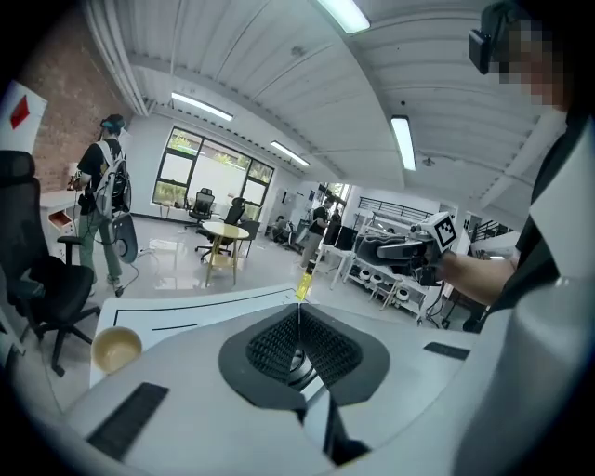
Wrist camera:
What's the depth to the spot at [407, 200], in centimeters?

530.1 centimeters

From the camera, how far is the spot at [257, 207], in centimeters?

523.1 centimeters

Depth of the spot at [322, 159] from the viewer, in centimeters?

360.8 centimeters

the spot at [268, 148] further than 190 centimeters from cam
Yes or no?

yes

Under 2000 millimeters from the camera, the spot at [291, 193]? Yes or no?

no

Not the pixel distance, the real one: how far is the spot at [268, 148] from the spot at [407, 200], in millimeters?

6197 millimeters

